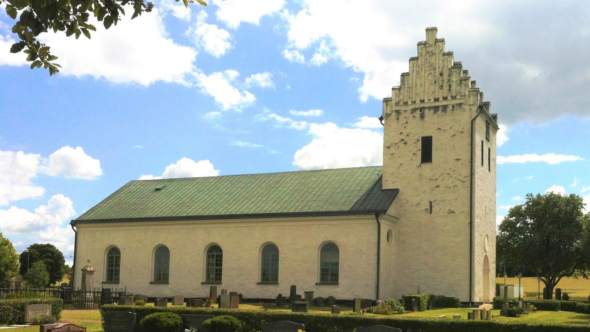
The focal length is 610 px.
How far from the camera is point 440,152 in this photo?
33.8 meters

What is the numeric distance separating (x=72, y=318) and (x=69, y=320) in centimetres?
71

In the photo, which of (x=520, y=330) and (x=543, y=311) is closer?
(x=520, y=330)

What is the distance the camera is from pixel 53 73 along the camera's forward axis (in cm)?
768

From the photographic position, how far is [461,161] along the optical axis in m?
33.2

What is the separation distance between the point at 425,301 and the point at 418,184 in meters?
6.91

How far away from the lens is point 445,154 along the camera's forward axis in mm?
33688

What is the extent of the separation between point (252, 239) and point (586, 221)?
117 feet

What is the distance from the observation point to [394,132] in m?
35.1

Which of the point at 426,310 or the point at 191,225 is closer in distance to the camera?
the point at 426,310

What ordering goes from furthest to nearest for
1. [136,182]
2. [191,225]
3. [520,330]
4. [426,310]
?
[136,182]
[191,225]
[426,310]
[520,330]

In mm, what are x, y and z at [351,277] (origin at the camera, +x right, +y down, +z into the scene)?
(3010, 5936, 32250)

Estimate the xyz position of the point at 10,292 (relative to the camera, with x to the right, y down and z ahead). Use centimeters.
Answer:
(-1449, 646, 3094)

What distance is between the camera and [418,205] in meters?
33.9

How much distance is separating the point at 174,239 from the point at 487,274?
18.8 metres

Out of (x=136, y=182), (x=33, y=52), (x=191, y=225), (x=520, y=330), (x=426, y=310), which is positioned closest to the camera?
(x=33, y=52)

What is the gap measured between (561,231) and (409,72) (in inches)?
1184

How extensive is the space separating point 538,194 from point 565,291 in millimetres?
14561

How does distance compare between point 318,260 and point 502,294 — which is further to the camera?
point 502,294

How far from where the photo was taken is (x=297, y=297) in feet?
102

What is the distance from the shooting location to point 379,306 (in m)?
27.3

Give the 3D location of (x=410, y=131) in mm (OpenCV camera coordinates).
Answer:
(6599, -1993, 34656)

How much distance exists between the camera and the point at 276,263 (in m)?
34.5
